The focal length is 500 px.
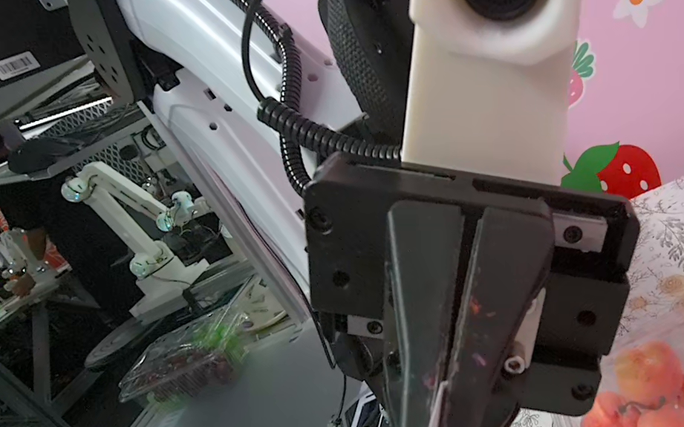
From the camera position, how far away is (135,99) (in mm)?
490

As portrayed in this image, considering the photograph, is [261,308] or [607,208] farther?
[261,308]

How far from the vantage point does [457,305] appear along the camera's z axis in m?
0.122

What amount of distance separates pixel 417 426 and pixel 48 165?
2.890ft

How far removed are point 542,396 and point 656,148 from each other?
635 mm

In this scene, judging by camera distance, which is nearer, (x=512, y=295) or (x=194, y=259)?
(x=512, y=295)

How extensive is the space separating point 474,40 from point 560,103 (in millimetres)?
31

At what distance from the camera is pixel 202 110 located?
1.453ft

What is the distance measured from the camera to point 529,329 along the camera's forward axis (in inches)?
5.27

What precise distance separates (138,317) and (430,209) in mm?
1460

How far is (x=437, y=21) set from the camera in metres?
0.132

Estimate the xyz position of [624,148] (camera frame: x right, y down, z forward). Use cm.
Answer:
(39.0, -9.0, 64.2)

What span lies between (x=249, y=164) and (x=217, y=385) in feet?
1.604

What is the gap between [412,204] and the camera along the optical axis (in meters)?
0.142

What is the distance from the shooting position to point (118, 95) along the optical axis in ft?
1.649

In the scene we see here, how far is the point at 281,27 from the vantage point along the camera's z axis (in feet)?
1.177

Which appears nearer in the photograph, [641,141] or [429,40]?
[429,40]

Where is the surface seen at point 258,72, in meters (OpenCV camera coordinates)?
(-0.048, -0.082, 0.362)

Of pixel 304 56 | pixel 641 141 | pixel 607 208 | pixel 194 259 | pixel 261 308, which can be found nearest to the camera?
pixel 607 208

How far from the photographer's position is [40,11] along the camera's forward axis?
0.873 meters

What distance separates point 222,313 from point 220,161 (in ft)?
1.529

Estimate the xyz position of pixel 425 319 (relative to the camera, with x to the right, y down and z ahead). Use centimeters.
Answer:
(2.0, 2.4, 11.7)

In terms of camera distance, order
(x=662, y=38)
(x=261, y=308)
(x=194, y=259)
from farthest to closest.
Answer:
(x=194, y=259) > (x=261, y=308) > (x=662, y=38)
